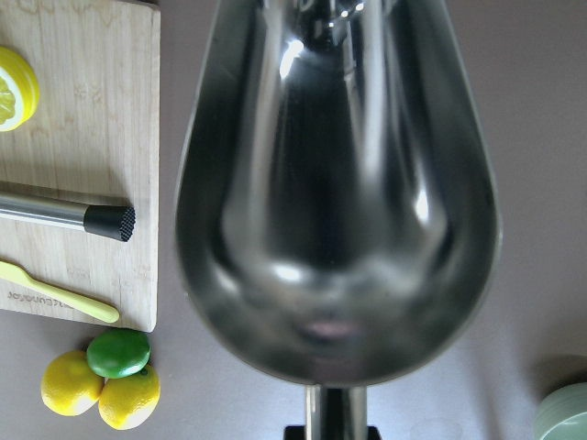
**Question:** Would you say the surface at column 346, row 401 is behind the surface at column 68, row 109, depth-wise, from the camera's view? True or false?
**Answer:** false

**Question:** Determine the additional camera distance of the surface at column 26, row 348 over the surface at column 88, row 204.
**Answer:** 5.3 inches

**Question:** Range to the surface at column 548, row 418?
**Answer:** 19.1 inches

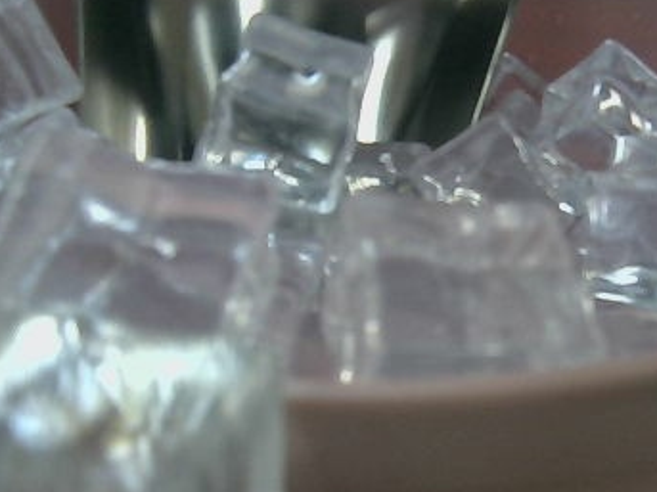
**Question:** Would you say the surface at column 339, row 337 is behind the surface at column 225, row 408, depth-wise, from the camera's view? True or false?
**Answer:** true

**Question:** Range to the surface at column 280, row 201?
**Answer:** 6.2 inches

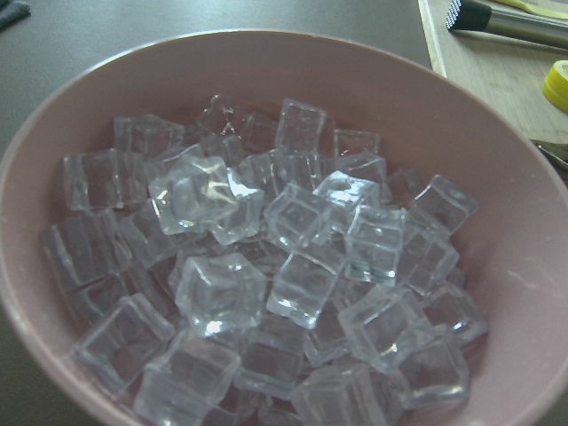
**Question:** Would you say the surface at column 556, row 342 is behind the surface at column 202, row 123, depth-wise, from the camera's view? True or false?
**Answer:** false

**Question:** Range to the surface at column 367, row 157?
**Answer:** 9.2 inches

